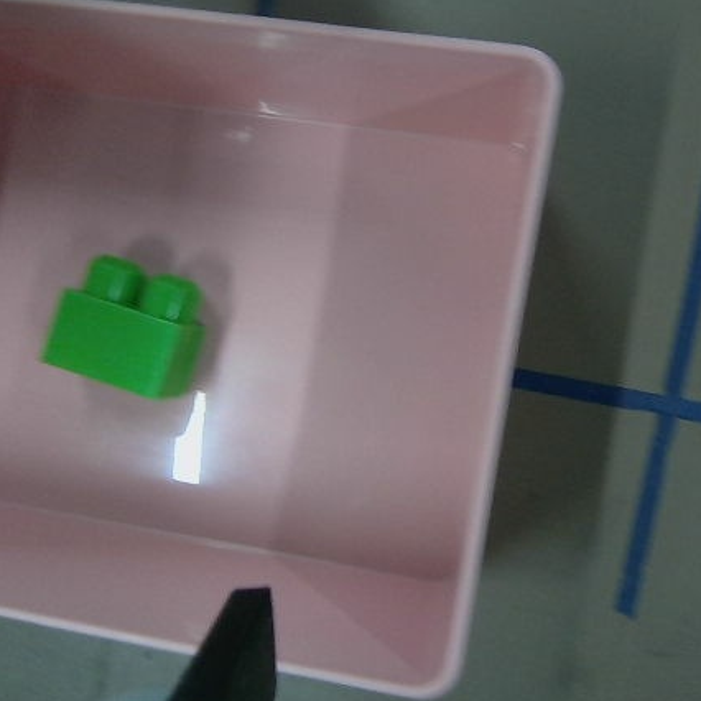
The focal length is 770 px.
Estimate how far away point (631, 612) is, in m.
0.37
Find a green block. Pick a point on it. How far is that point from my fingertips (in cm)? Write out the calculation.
Where the fingertips would meet: at (502, 601), depth ~ 16.0 cm
Green block: at (125, 333), depth ~ 35.9 cm
Ahead = object depth - fingertip depth = 35.9 - 16.0 = 19.9 cm
Right of the fingertips ~ -16.2 cm
Down from the fingertips ~ -5.4 cm
Total distance = sqrt(ahead**2 + right**2 + down**2) = sqrt(19.9**2 + (-16.2)**2 + (-5.4)**2) = 26.2 cm
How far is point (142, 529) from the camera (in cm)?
39.4
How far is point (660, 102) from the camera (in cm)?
37.4
